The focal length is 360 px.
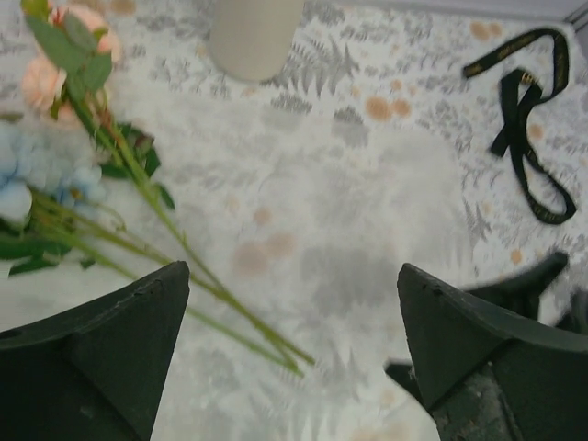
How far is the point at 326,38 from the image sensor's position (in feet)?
1.699

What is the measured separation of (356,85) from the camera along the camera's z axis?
20.06 inches

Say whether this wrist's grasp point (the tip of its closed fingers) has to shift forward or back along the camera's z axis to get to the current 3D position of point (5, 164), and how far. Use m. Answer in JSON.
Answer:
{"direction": "forward", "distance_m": 0.117}

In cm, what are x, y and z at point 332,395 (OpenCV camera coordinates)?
(4.0, 18.6, 38.6)

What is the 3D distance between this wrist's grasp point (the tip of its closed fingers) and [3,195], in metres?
0.254

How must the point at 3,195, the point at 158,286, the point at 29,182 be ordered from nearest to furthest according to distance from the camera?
the point at 158,286
the point at 3,195
the point at 29,182

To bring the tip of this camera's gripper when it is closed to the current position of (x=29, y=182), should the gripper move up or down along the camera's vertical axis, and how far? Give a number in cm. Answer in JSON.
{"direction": "up", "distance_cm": 5.3}

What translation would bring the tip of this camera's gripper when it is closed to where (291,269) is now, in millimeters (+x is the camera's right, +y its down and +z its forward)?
(-2, 33, 261)

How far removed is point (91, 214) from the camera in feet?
1.173

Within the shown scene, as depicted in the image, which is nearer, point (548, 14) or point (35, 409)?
point (35, 409)

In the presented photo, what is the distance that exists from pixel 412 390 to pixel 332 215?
0.229 metres

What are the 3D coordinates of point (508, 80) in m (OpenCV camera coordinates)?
(0.359, -0.242, 0.597)

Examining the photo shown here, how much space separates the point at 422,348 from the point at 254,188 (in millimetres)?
327

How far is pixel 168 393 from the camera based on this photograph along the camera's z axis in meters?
0.342

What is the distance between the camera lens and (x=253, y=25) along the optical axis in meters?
0.372

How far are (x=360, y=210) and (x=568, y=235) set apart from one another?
361 mm

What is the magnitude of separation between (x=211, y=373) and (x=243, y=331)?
5.1 centimetres

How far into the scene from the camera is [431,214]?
19.20 inches

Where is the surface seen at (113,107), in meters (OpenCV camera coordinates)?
(-0.204, -0.131, 0.398)

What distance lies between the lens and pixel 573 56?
0.688m

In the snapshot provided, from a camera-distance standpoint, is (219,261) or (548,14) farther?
(548,14)

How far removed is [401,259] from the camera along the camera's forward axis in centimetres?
45.6

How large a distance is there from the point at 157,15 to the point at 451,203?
0.462 m

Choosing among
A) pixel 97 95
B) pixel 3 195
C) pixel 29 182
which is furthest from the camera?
pixel 97 95

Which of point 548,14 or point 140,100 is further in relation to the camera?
point 548,14

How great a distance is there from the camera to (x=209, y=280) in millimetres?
379

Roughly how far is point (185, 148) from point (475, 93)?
1.542 ft
